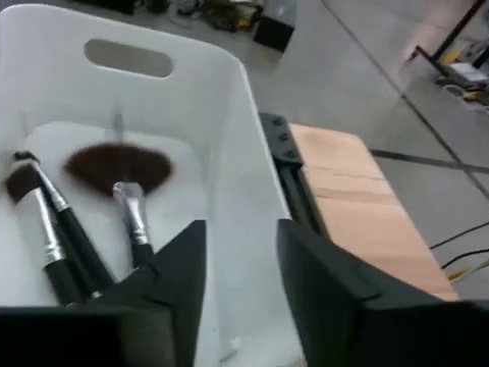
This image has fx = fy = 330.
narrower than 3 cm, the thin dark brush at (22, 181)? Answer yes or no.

yes

